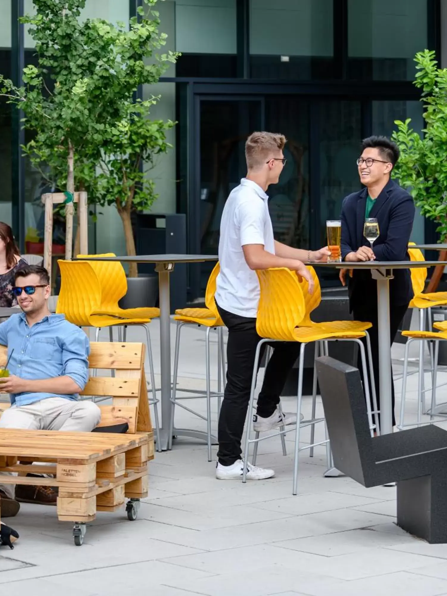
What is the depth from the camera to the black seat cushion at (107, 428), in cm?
1169.6
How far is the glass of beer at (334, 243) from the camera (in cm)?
1256.1
